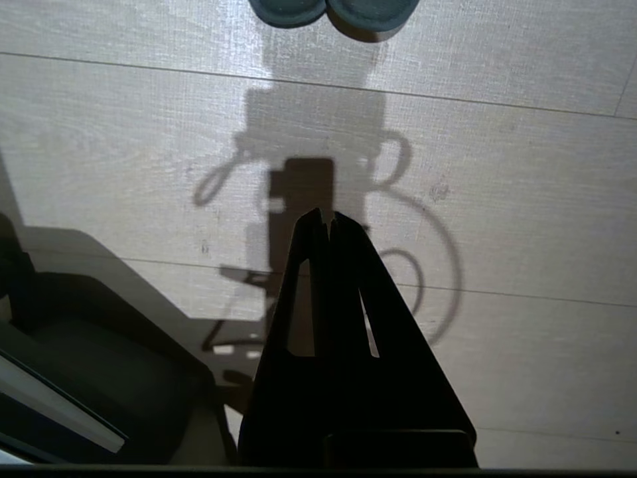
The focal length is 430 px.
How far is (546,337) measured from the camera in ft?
1.662

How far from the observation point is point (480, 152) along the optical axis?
1.383 ft

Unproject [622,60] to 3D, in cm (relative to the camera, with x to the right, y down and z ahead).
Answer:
(26.8, -15.8, 39.3)

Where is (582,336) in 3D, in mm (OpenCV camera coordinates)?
(303, 112, 508)

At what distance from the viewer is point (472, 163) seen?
42.5 centimetres

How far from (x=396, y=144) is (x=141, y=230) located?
0.272m

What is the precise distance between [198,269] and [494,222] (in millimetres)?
315

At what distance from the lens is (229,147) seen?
0.411 m

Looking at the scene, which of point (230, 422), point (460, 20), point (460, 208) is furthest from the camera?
point (230, 422)

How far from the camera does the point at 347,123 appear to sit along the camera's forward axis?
406 millimetres

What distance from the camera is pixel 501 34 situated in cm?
38.2

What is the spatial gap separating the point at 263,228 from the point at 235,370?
187mm

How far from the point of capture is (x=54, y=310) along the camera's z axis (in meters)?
0.476

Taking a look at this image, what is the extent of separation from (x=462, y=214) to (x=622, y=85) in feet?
0.583

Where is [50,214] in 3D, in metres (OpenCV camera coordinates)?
(-0.278, -0.026, 0.430)

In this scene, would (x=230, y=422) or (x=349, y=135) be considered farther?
(x=230, y=422)

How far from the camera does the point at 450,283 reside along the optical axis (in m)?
0.476

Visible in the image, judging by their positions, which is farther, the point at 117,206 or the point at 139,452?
the point at 117,206

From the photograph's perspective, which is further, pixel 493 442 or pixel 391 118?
pixel 493 442

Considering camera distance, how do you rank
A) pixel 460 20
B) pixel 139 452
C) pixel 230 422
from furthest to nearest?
1. pixel 230 422
2. pixel 460 20
3. pixel 139 452

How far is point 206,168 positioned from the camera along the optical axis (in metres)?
0.418

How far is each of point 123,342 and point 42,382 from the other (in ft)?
0.500

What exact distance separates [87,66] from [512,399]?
1.949ft
